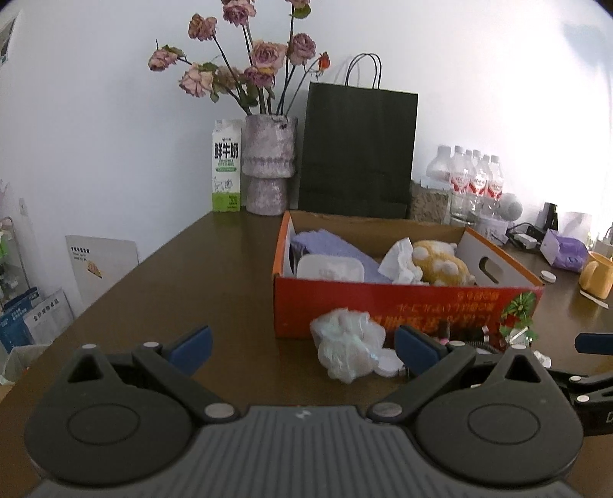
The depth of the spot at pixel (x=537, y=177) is 65.4 cm.
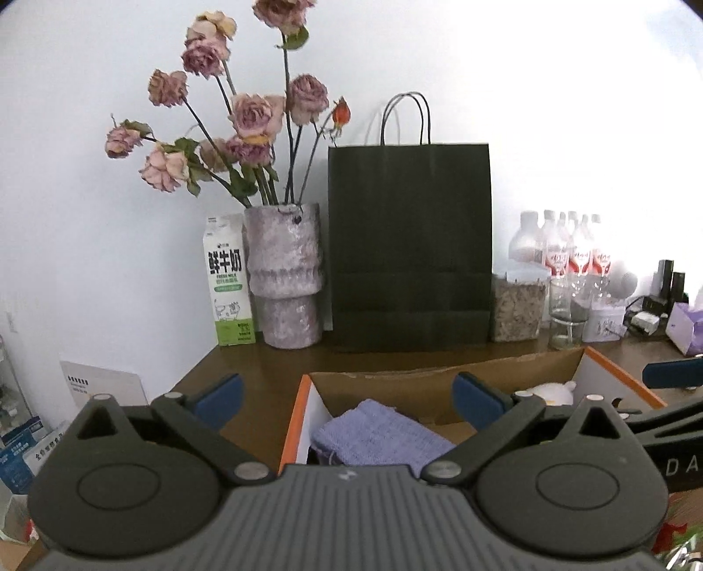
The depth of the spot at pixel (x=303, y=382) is 30.3 cm.
